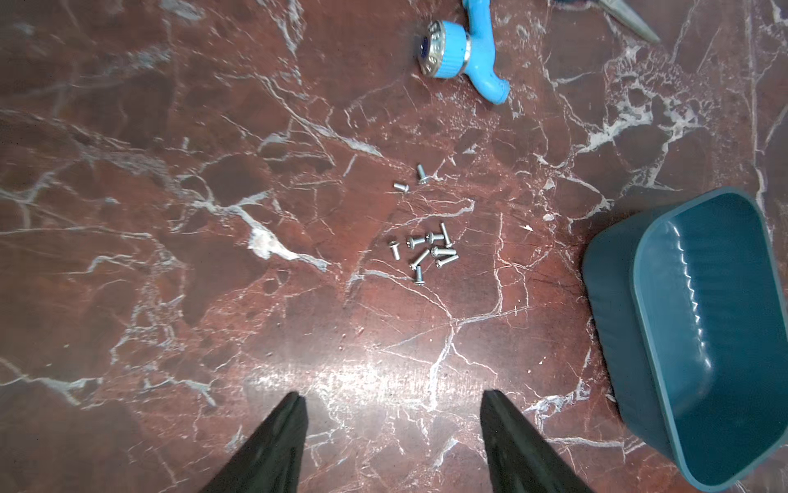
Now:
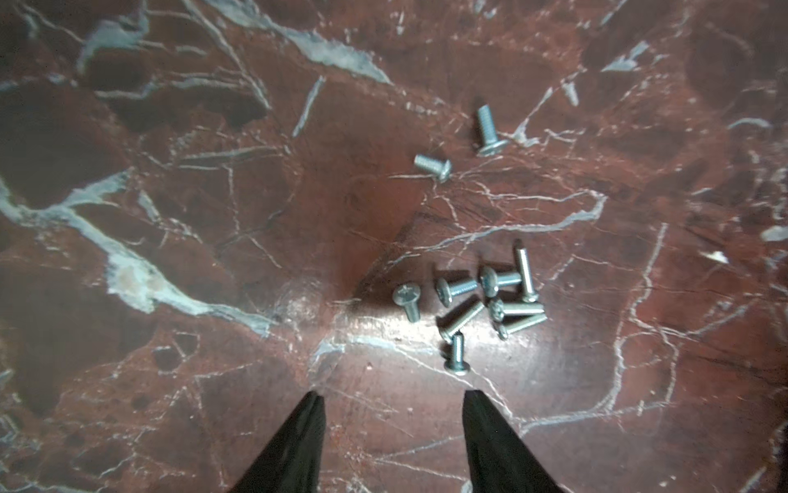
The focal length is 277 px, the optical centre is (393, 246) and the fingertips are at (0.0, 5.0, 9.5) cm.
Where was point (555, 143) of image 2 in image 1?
[449, 179]
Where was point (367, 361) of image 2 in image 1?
[374, 285]
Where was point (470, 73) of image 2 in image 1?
[413, 153]
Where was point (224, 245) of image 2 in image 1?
[308, 223]
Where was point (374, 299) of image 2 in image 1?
[378, 250]
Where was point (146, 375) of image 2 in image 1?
[257, 296]
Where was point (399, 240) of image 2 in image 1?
[388, 220]
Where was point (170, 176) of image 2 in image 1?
[288, 192]
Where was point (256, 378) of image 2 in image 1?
[317, 296]
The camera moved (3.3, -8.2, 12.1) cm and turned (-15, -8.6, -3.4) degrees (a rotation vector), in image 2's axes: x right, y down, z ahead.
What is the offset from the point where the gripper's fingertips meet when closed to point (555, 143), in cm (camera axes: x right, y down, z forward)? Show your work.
Same point in image 1: (449, 179)
Lens distortion: small, but non-square pixels can throw off triangulation
Estimated depth ~ 10.7 cm
Right of the camera ~ 6.3 cm
Down from the camera ~ -3.7 cm
From the fingertips = (right, down, depth) - fingertips = (6.3, -3.7, 10.7) - (0.0, 5.0, 9.5) = (6.3, -8.7, 1.2) cm
Between the fingers? no
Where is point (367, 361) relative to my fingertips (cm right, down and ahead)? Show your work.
Same point in image 1: (374, 285)
Lens distortion: small
Corrected for the turn = (374, 285) rotated by (15, 8.6, 3.4) degrees = (416, 212)
Parallax in y = 212 - 361 = -149 px
Pixels from centre = 212 - 246 = -34 px
Depth = (focal length * move down - pixels from centre * move ahead) / parallax = (277 * (-8.2) - (-34) * 12.1) / (-149) = (-2271.4 - (-411.4)) / (-149) = -1860 / (-149) = 12.5 cm
Right of the camera ~ -1.2 cm
Down from the camera ~ 4.9 cm
From the fingertips = (right, down, depth) - fingertips = (-1.2, 4.9, 12.5) - (0.0, 5.0, 9.5) = (-1.2, -0.1, 3.0) cm
Between the fingers? no
